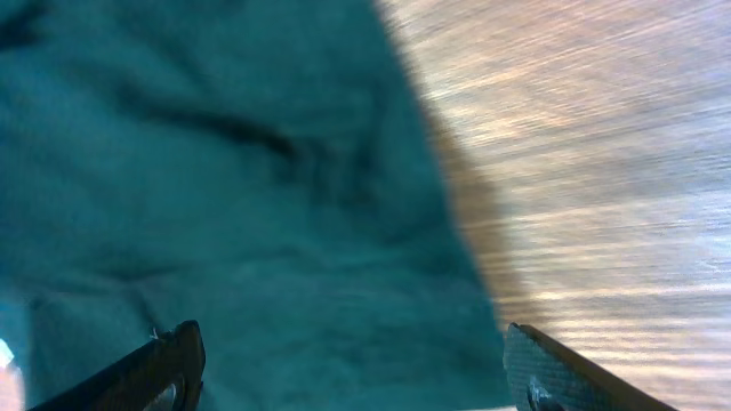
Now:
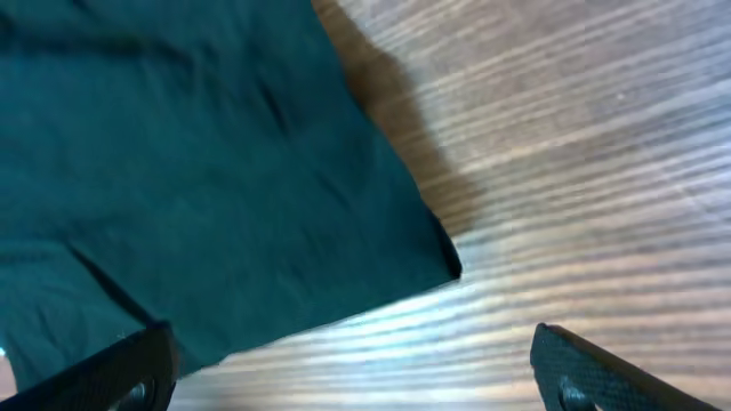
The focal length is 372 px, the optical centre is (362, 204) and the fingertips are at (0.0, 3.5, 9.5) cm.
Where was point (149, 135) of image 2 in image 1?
[239, 206]
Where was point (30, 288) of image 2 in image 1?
[78, 315]
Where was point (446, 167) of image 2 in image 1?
[524, 289]
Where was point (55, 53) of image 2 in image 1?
[169, 122]
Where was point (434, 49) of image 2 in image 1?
[534, 190]
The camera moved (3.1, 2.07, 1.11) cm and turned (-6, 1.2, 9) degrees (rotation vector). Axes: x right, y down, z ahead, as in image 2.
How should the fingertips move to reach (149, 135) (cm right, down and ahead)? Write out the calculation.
Match in image 1: (239, 206)
Lens distortion: small
Without the rotation = (239, 206) rotated by (6, -1.2, -9) degrees = (229, 187)
Parallax in x = 229 - 149 = 80 px
Pixels from centre = 229 - 362 = -133 px
Depth = (focal length * move right - pixels from centre * move ahead) / parallax = (372 * 3.1 - (-133) * 1.11) / 80 = (1153.2 - (-147.63)) / 80 = 1300.83 / 80 = 16.3 cm
Right of the camera = (x - centre x) * depth / focal length = (149 - 362) * 16.3 / 372 = -9.3 cm
Down from the camera = (y - centre y) * depth / focal length = (135 - 204) * 16.3 / 372 = -3.0 cm
From the fingertips = (right, down, depth) - fingertips = (-9.3, -3.0, 16.3) - (0.0, 3.5, 9.5) = (-9.3, -6.5, 6.8) cm
Would the fingertips close on that exact spot? no
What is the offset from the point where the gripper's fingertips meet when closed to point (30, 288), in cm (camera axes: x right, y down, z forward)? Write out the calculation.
Match in image 1: (78, 315)
Lens distortion: small
Without the rotation = (78, 315) rotated by (6, -1.2, -9) degrees = (92, 318)
Parallax in x = 92 - 30 = 62 px
Pixels from centre = 92 - 362 = -270 px
Depth = (focal length * move right - pixels from centre * move ahead) / parallax = (372 * 3.1 - (-270) * 1.11) / 62 = (1153.2 - (-299.7)) / 62 = 1452.9 / 62 = 23.4 cm
Right of the camera ≈ -21.2 cm
Down from the camera ≈ 5.4 cm
From the fingertips = (right, down, depth) - fingertips = (-21.2, 5.4, 23.4) - (0.0, 3.5, 9.5) = (-21.2, 1.9, 13.9) cm
Would the fingertips close on that exact spot? no
